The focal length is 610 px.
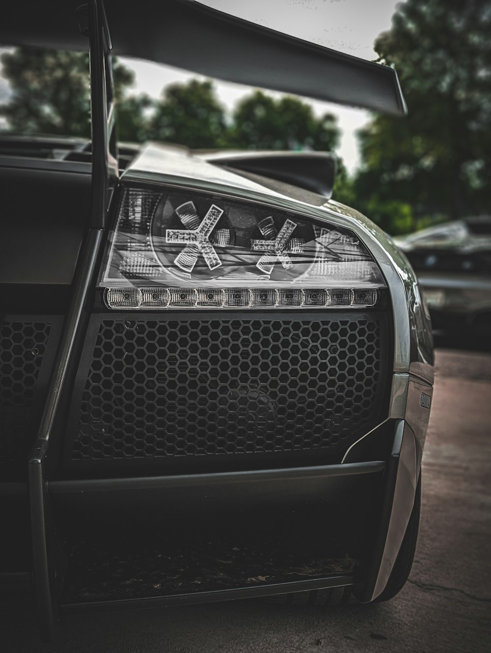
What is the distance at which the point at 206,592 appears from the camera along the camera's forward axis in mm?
1482

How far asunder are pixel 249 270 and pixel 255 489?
0.53 meters

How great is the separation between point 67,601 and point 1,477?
0.32m

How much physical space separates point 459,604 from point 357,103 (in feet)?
5.62

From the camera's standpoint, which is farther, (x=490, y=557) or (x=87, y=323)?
(x=490, y=557)

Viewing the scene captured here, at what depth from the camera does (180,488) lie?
1.42m

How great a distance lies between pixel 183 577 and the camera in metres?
1.52

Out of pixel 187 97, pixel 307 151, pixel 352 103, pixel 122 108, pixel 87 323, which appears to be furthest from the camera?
pixel 187 97

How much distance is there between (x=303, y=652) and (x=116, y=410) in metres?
0.90

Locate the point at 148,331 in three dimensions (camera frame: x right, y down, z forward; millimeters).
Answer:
(-230, 12, 1446)

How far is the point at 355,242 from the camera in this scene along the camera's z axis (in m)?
1.60

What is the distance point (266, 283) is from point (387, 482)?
58cm

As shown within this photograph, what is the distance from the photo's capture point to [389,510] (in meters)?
1.54

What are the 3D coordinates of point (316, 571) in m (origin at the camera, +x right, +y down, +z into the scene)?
(0.18, 0.63, 1.57)

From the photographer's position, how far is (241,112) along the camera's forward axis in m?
54.2

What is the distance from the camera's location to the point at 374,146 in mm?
22562

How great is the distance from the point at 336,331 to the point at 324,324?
1.4 inches

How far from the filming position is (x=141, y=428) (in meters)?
1.45

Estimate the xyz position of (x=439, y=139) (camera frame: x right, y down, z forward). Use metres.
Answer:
(6.23, -5.99, 19.67)

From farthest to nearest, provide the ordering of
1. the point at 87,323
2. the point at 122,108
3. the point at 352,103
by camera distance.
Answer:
the point at 122,108 → the point at 352,103 → the point at 87,323

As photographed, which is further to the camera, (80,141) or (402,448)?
(80,141)

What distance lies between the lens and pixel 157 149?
2725 millimetres

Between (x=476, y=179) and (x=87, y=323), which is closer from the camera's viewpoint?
(x=87, y=323)
